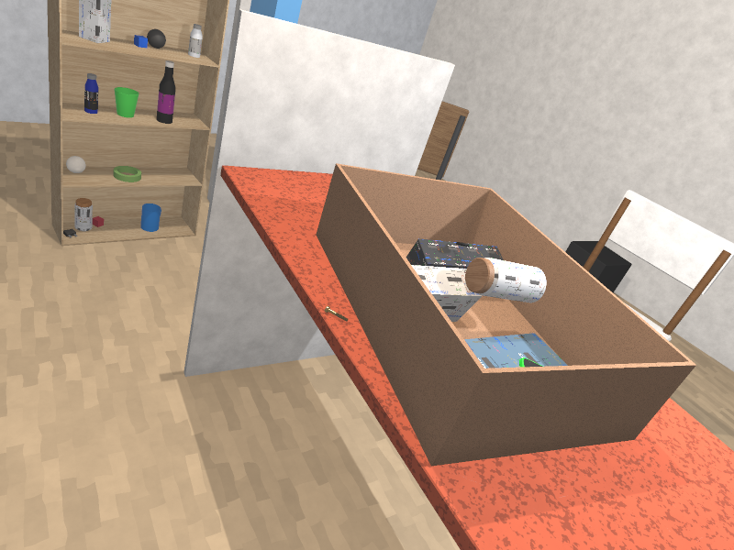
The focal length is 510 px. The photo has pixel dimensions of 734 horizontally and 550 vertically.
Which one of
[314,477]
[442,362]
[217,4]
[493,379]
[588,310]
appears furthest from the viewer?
[217,4]

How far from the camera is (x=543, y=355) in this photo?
919 millimetres

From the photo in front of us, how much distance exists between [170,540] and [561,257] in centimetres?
110.5

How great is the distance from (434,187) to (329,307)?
42.2 cm

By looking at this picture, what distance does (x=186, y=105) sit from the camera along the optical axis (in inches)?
86.02

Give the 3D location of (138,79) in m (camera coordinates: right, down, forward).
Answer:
(-0.903, -0.772, 2.009)

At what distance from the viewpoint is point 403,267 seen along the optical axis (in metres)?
0.769

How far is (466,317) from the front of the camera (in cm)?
101.2

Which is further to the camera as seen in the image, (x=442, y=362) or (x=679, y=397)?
(x=679, y=397)

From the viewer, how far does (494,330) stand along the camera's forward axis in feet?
3.287

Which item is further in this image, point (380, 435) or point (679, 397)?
point (679, 397)

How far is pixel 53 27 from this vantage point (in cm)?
168.2

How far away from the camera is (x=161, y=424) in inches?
58.16

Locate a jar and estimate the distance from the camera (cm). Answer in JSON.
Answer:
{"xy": [505, 280], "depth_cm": 88.2}

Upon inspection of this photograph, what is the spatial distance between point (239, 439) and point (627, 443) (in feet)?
3.526

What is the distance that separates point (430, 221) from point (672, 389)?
23.89 inches

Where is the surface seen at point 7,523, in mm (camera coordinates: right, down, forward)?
(-808, 560, 1146)

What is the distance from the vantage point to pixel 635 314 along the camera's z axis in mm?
850
